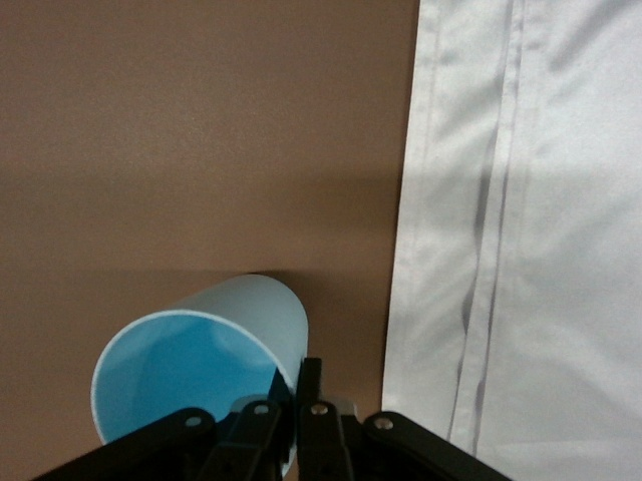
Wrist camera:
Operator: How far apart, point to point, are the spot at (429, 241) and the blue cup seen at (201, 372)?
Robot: Straight line: 136 mm.
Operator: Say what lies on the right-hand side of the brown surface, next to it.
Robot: A wrinkled white cloth lies next to the brown surface.
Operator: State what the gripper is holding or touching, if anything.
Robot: The gripper is gripping the rim of a cup.
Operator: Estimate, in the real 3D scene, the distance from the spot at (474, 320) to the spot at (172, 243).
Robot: Close to 170 mm.
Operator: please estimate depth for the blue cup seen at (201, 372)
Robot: Roughly 197 mm.
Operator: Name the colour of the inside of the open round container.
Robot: Light blue
